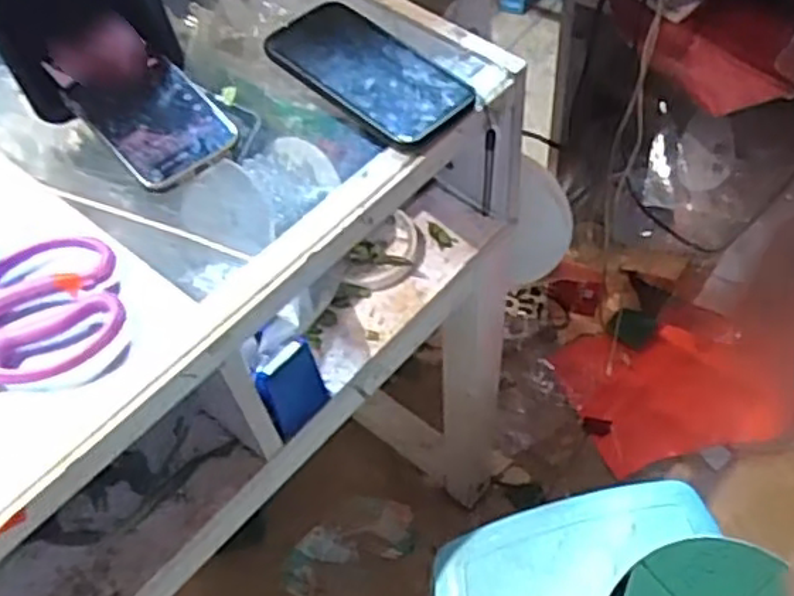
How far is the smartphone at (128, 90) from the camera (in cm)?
54.2
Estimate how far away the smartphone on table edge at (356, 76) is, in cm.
58.6
